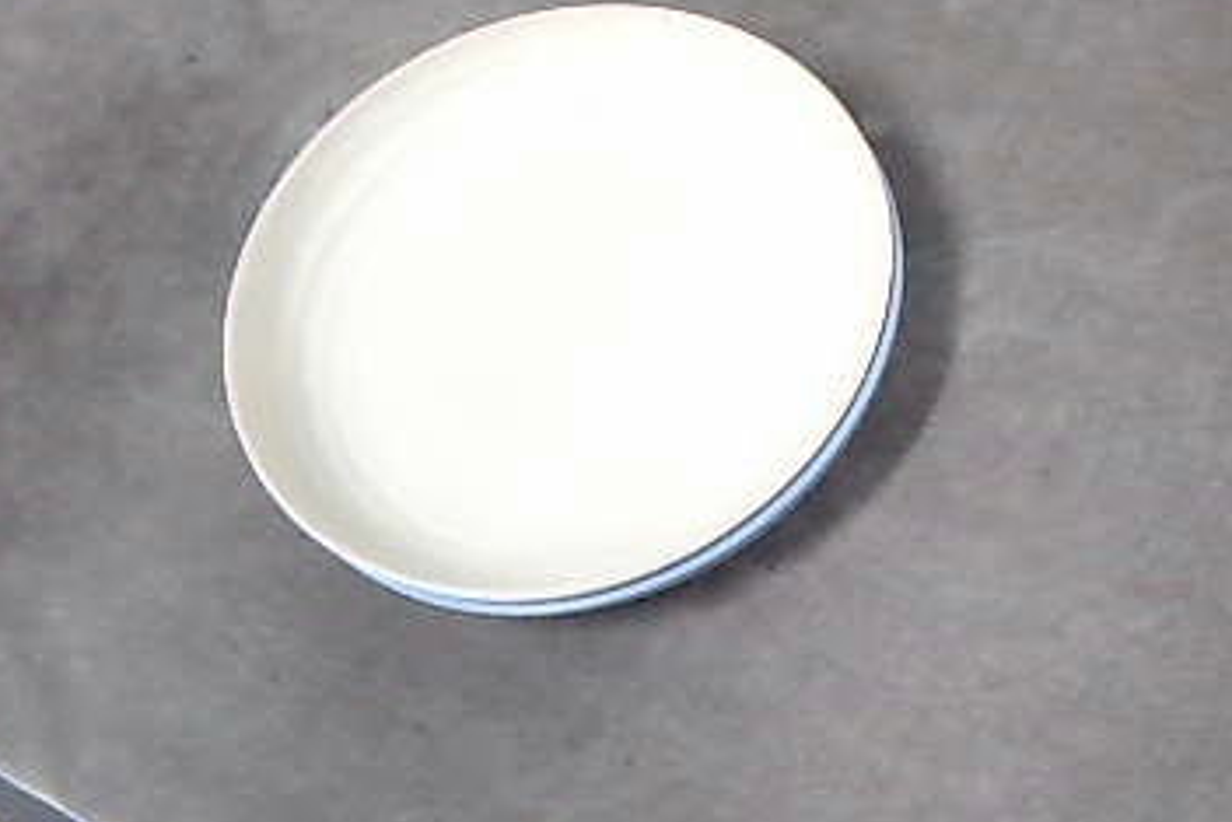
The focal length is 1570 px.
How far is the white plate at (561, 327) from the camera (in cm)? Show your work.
Physical size ≈ 19.9 cm
Edges: (330, 544), (803, 71)
Apparent size = sqrt((803 - 330)^2 + (544 - 71)^2) = 669 px
Distance from the camera = focal length * physical size / apparent size = 1570 * 19.9 / 669 = 46.7 cm
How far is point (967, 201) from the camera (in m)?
0.486
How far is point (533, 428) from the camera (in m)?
0.474
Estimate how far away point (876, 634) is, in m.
0.430
